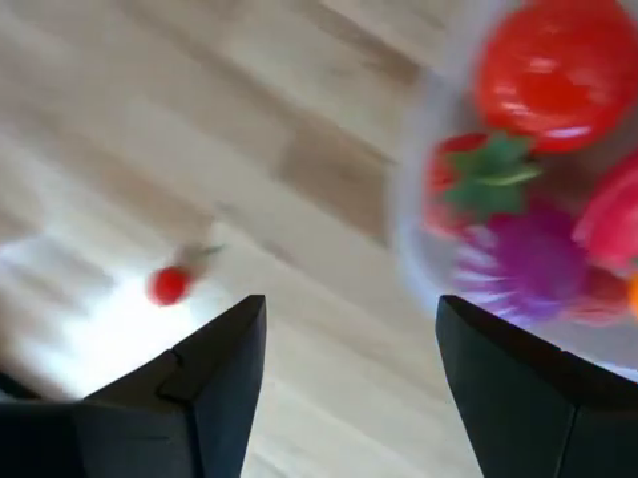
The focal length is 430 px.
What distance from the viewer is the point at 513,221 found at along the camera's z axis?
16.3cm

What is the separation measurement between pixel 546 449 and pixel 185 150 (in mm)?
221

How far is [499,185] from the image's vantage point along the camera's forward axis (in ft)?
0.527

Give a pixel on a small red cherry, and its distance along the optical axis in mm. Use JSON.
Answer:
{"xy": [169, 284], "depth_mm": 266}

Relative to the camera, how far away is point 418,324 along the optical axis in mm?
248

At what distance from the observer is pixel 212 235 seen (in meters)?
0.260

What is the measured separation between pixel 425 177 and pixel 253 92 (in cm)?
9.5

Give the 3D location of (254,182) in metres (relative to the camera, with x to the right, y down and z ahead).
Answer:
(-0.035, -0.031, 0.236)

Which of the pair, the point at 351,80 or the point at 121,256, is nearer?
the point at 351,80

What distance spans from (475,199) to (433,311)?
9.3cm

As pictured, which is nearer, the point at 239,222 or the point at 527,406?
the point at 527,406

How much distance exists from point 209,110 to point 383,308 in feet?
0.475

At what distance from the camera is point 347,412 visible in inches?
11.66

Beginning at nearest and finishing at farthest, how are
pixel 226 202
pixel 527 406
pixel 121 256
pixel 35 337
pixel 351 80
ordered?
pixel 527 406
pixel 351 80
pixel 226 202
pixel 121 256
pixel 35 337

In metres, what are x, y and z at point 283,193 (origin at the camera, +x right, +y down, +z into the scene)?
(-0.019, -0.025, 0.234)

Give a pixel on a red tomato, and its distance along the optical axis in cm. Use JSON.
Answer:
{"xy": [557, 60], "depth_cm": 13.2}

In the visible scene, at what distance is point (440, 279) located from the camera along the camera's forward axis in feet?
0.755

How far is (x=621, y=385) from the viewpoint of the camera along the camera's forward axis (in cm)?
6.3

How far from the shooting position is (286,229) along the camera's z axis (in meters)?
0.244

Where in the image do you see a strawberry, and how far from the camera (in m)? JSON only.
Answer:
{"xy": [476, 173], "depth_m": 0.164}
